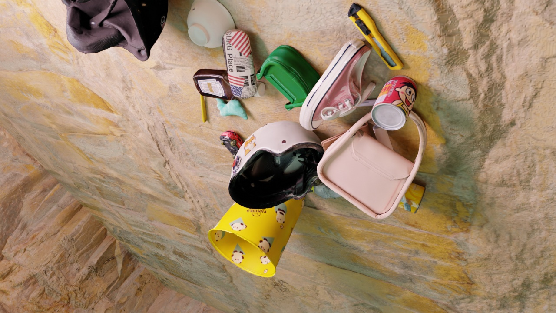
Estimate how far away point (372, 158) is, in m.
0.804
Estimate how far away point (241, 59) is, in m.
0.879
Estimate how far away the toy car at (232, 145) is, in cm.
119.6
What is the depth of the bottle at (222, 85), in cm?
100.7
